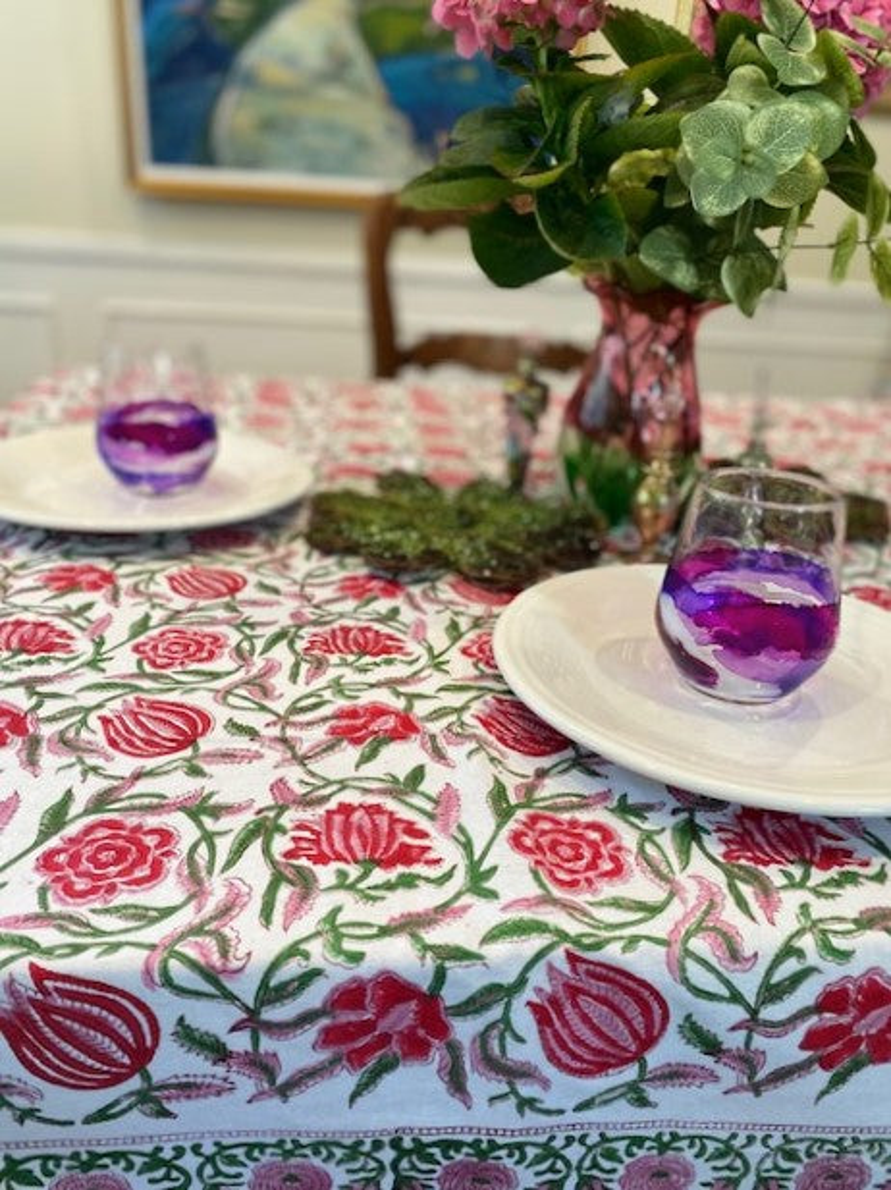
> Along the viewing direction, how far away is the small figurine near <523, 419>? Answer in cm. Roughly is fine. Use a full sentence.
The z-distance from the camera to the small figurine near <523, 419> is 138cm.
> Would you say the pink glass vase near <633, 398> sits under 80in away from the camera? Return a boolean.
true
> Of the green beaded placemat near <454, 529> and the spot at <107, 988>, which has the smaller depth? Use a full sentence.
Weighing the green beaded placemat near <454, 529> against the spot at <107, 988> for camera distance, the nearer is the spot at <107, 988>.
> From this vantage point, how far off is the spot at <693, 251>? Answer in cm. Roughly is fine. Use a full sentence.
The spot at <693, 251> is at a depth of 112cm.
